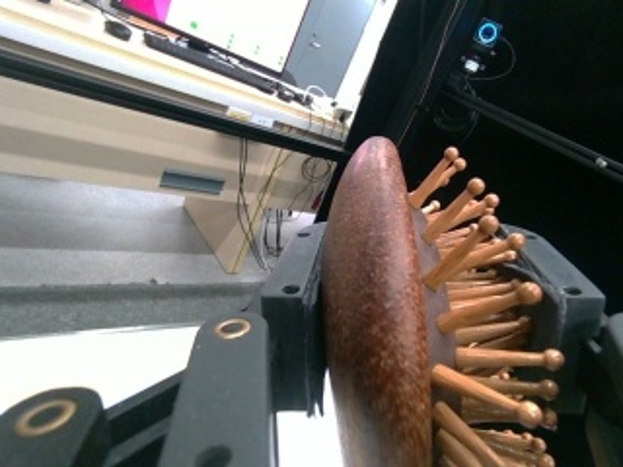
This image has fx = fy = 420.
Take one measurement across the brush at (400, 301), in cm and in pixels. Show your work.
Real size ~ 4.3 cm
Edge pixels: (324, 303), (540, 300)
Size in the image = sqrt((540 - 324)**2 + (303 - 300)**2) = 216 px
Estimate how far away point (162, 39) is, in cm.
137.8
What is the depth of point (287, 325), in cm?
8.0
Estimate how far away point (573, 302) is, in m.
0.080
